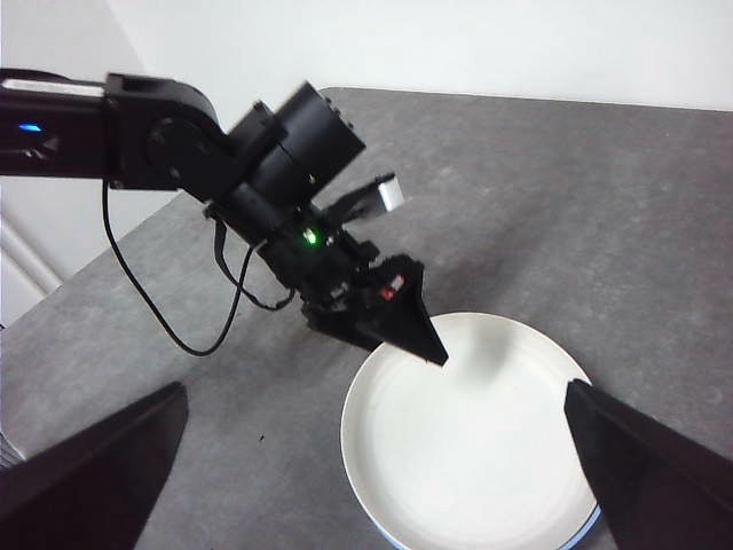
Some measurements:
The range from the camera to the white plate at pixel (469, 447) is 41.9 centimetres.
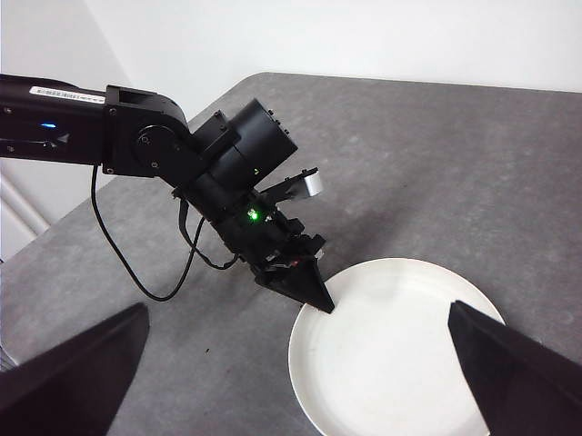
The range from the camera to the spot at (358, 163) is 66.6 centimetres.
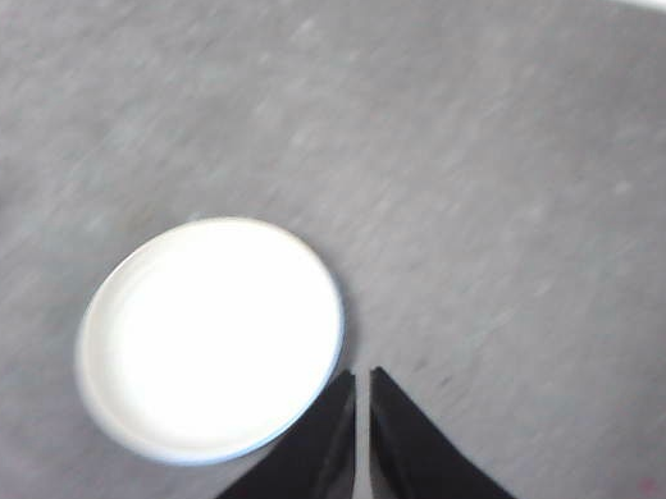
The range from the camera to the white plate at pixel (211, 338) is 49.5 centimetres.
